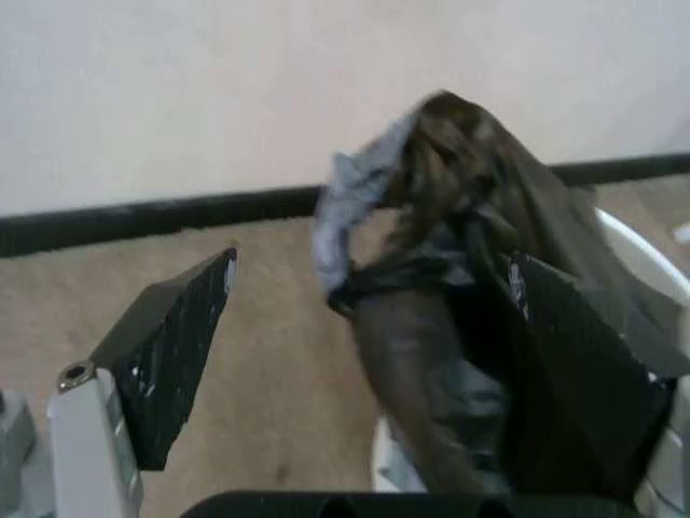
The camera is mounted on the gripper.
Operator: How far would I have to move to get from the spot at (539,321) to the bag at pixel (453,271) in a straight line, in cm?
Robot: about 12.6 cm
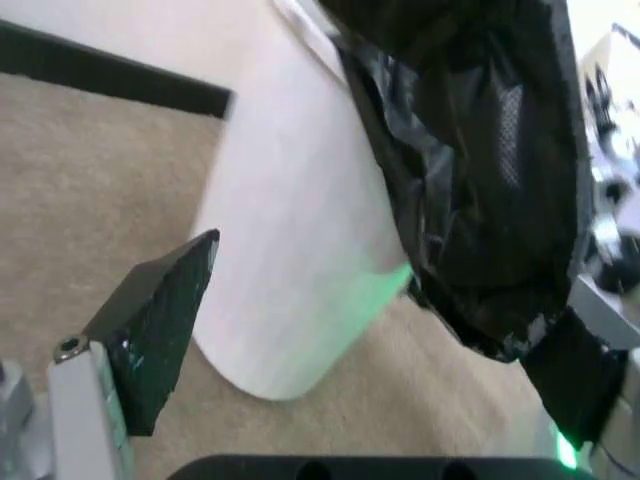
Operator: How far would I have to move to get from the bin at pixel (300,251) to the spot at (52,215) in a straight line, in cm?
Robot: about 28.3 cm
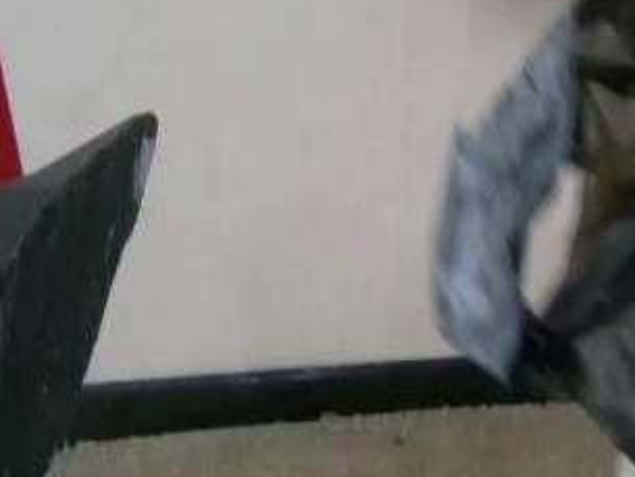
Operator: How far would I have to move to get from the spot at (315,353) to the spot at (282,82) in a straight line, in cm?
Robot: about 23.8 cm
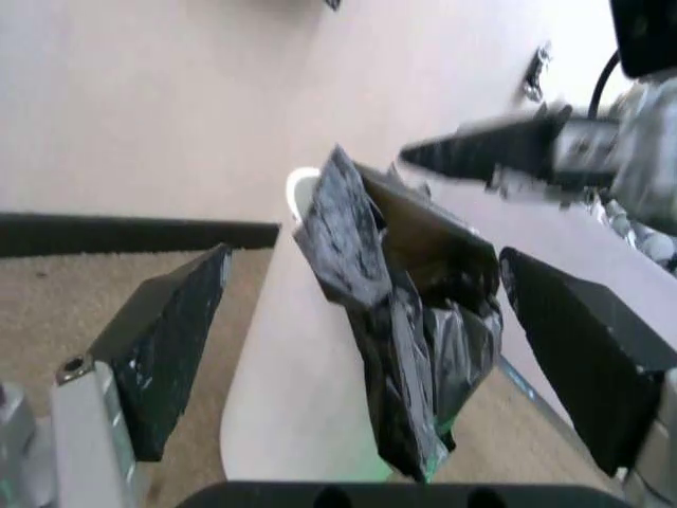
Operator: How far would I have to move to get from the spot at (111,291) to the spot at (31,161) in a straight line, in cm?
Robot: about 15.9 cm
